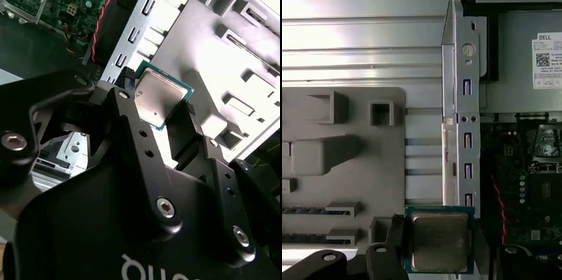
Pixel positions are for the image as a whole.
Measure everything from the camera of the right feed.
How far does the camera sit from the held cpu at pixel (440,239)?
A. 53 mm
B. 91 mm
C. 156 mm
C
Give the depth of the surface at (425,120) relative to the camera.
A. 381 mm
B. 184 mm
A
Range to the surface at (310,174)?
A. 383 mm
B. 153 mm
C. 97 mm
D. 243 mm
D
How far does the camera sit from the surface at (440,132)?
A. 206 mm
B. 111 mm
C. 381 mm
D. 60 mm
C
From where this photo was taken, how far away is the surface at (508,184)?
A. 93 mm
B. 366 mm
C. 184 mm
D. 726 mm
B
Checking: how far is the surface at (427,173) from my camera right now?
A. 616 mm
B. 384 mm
B
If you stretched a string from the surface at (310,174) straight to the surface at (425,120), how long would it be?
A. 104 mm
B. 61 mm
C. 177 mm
C
